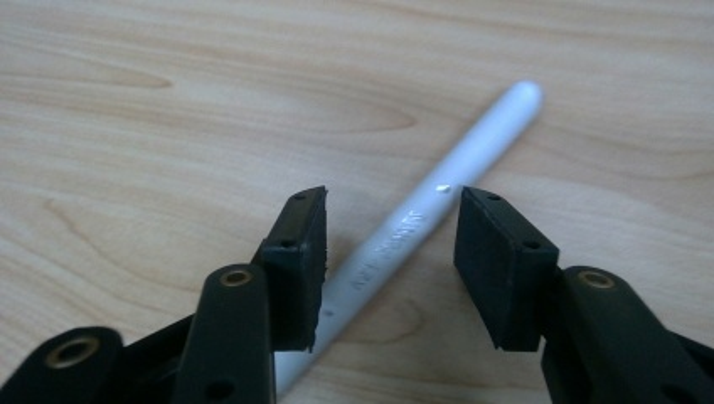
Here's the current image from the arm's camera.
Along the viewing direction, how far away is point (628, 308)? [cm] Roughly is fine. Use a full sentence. The camera is separated from point (628, 308) by 6 cm.
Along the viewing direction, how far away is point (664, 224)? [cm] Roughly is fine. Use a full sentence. The camera is separated from point (664, 224) by 11 cm.
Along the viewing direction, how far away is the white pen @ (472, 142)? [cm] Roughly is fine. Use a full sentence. The camera is separated from the white pen @ (472, 142) by 12 cm.
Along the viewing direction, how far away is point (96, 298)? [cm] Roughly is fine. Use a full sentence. The camera is separated from point (96, 298) by 12 cm.
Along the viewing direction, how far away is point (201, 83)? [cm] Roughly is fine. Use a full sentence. The camera is separated from point (201, 83) by 14 cm.
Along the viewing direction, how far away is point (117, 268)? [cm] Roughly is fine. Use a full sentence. The camera is separated from point (117, 268) by 12 cm.
